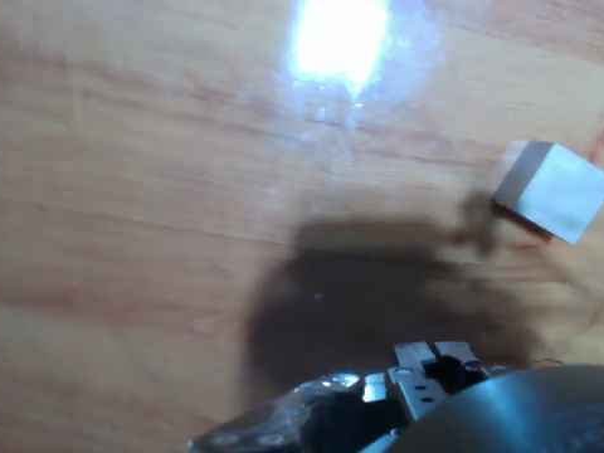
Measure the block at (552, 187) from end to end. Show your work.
Real size ≈ 6.3 cm
Edge pixels: (513, 165), (596, 212)
Size in pixels = √((596 − 513)² + (212 − 165)²) = 95 px
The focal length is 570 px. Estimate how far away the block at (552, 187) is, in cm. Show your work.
Depth = focal length × real size ÷ size in pixels = 570 × 6.3 ÷ 95 = 37.8 cm
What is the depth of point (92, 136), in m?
0.411
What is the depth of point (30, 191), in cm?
41.8
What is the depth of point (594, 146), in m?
0.410
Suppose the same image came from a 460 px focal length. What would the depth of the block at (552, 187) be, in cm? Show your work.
Depth = focal length × real size ÷ size in pixels = 460 × 6.3 ÷ 95 = 30.5 cm
